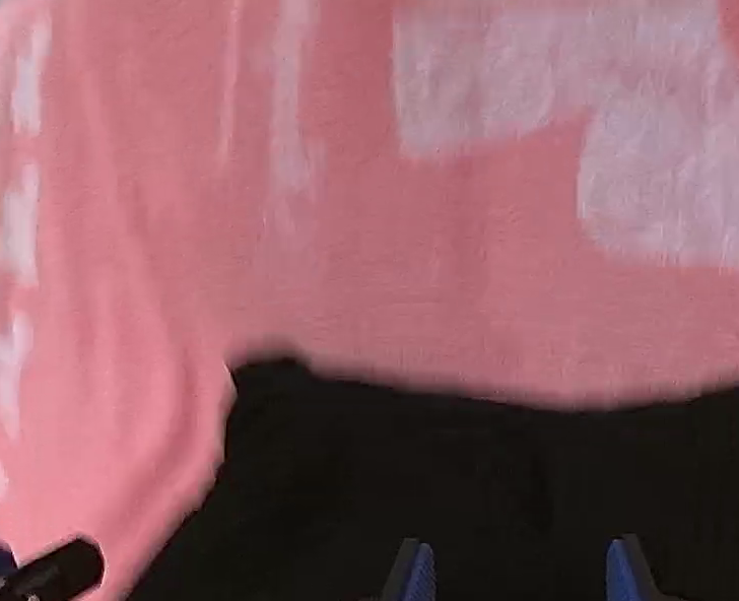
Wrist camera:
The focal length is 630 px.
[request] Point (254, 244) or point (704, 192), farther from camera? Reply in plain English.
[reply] Farther: point (254, 244)
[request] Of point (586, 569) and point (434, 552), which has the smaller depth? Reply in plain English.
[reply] Going with point (586, 569).
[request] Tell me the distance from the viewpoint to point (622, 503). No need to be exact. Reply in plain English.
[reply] Roughly 20 cm from the viewpoint.
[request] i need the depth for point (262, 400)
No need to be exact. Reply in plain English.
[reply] Somewhere near 34 cm.
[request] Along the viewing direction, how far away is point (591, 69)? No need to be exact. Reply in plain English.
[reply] I'd say 31 cm.
